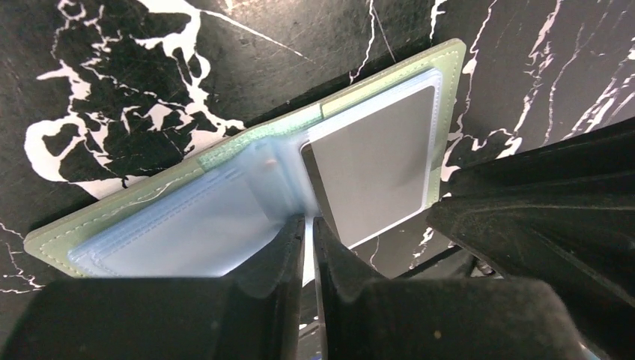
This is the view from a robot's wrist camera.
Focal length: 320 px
### I'd like to know the distance between the spot at pixel x=285, y=148 and the spot at pixel x=128, y=115. (in cm)
Roughly 4.9 cm.

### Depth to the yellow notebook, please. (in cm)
I can't spot any yellow notebook.

